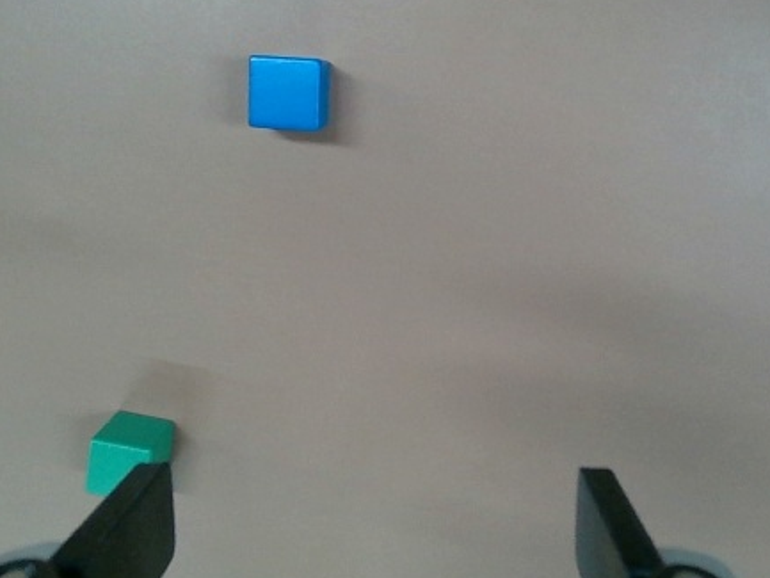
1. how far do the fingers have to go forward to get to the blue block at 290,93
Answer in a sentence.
In the gripper's forward direction, the gap from the tips to the blue block at 290,93 measures 33.7 cm.
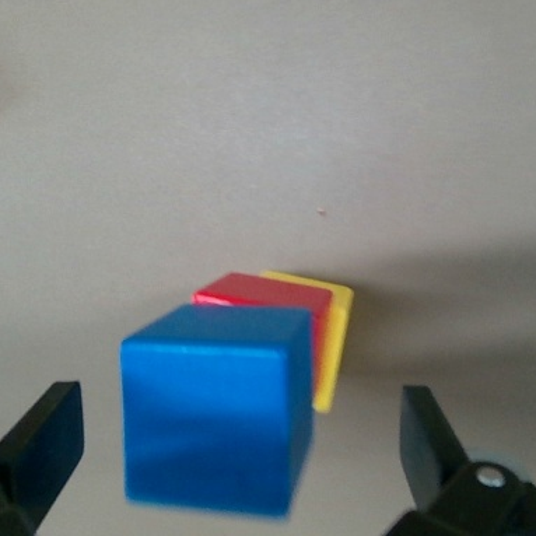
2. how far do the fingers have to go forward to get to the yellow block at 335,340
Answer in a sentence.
In the gripper's forward direction, the gap from the tips to the yellow block at 335,340 measures 8.7 cm.
